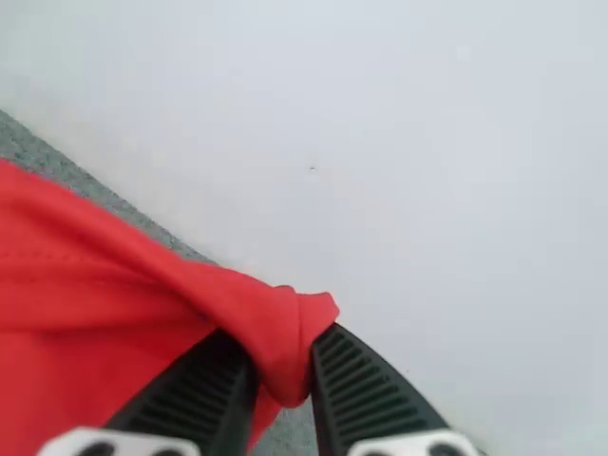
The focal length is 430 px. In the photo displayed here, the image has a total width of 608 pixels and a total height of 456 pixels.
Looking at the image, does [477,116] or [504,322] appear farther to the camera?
[504,322]

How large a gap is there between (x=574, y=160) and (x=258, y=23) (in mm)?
214

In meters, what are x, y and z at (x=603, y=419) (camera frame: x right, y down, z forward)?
(0.274, 0.177, 0.386)

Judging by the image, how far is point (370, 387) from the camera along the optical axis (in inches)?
3.55

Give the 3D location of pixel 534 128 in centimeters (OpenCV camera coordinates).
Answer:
(14.4, -5.9, 26.7)

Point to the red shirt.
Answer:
[114, 294]

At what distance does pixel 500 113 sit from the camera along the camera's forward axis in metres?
0.265

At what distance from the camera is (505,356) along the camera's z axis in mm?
357

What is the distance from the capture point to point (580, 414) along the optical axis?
0.385 meters

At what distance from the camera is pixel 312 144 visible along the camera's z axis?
0.285m

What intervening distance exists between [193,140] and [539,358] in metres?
0.323

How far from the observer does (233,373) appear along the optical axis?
0.097m

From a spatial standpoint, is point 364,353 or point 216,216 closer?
point 364,353

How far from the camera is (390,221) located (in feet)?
1.001

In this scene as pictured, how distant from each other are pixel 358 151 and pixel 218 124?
0.094 m

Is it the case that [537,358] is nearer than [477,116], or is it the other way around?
[477,116]

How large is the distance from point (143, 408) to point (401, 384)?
5.1cm

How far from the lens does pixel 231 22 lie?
255mm
